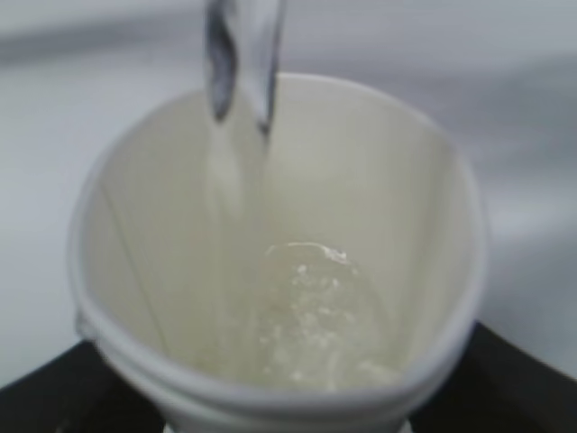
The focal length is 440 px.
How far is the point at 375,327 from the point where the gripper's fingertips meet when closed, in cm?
2.6

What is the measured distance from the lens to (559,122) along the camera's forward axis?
0.873ft

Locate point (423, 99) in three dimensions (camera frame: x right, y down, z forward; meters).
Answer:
(0.090, -0.068, 0.300)

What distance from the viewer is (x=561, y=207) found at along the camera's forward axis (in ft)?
0.729

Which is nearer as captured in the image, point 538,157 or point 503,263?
point 503,263

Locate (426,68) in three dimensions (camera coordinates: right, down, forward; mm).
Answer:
(101, -97, 328)

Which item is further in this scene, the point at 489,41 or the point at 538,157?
the point at 489,41

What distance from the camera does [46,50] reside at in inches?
15.40

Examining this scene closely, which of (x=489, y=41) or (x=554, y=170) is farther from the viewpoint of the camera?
(x=489, y=41)

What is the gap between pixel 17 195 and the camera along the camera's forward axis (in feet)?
0.865

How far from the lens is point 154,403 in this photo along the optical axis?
88 millimetres

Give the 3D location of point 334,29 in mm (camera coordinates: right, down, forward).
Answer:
(38, -146, 381)

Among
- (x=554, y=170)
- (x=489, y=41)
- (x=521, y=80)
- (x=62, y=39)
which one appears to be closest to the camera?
(x=554, y=170)

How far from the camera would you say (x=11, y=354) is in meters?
0.194

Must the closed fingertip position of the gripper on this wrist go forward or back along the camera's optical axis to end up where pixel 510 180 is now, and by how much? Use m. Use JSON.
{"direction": "forward", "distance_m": 0.118}

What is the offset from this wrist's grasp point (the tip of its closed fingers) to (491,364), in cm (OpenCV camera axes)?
(3.4, 0.2, -4.8)

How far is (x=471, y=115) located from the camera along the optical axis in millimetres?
284

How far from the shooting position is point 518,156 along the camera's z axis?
0.822 feet

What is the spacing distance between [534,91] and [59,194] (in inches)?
11.93

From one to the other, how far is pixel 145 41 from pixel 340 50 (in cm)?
17.0

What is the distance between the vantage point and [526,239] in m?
0.210

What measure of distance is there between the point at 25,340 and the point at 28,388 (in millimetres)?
155

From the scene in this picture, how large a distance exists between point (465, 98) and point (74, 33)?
0.344m

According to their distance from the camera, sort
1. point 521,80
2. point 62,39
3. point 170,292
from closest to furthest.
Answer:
point 170,292 → point 521,80 → point 62,39

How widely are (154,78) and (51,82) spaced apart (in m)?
0.084

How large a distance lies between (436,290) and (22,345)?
0.188 meters

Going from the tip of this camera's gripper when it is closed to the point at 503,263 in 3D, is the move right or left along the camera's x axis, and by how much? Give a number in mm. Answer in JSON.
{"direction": "right", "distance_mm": 98}
